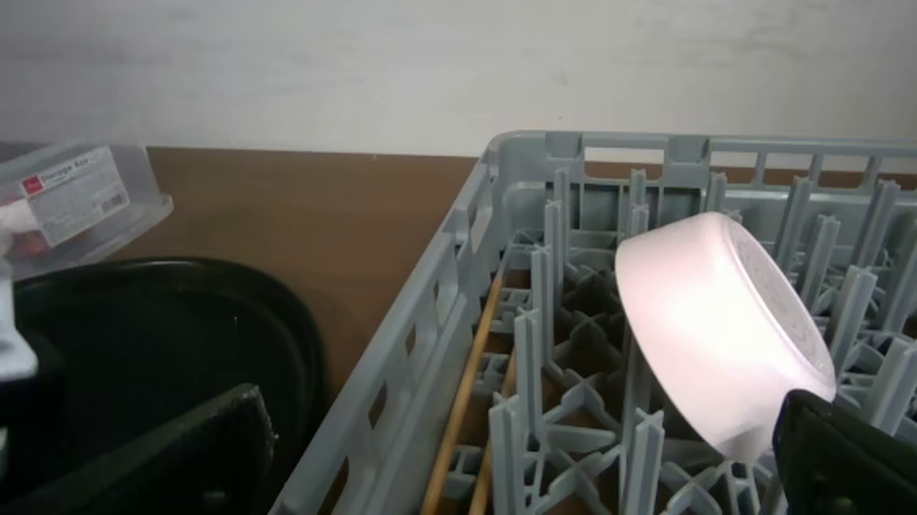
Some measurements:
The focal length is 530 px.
the white bowl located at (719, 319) L-R distance from jaws	0.082 m right
the white bowl distance along gripper axis	0.106 m
